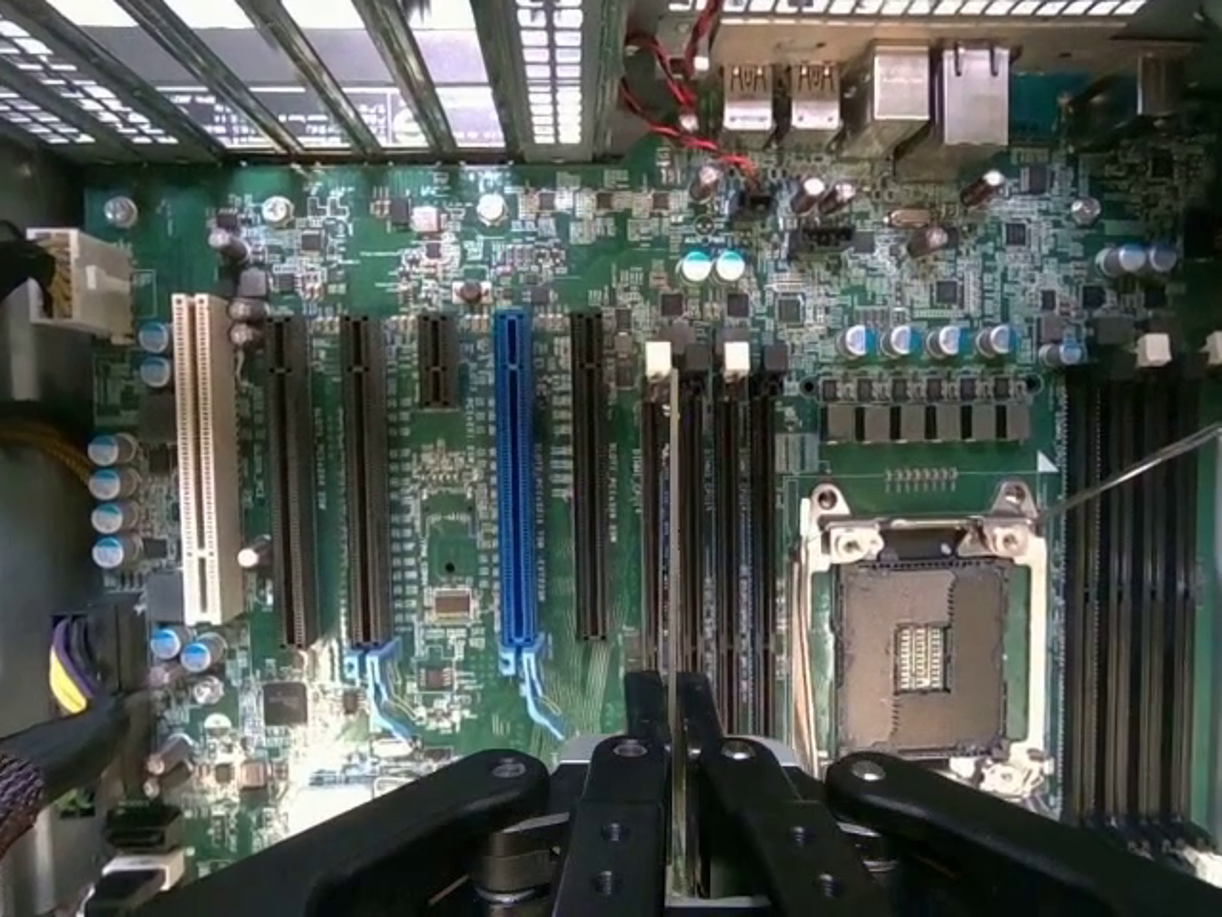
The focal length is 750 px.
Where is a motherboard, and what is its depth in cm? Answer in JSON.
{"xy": [503, 438], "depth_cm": 20.4}
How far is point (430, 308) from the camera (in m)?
0.209
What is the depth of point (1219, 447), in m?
0.221
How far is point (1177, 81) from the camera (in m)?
0.193
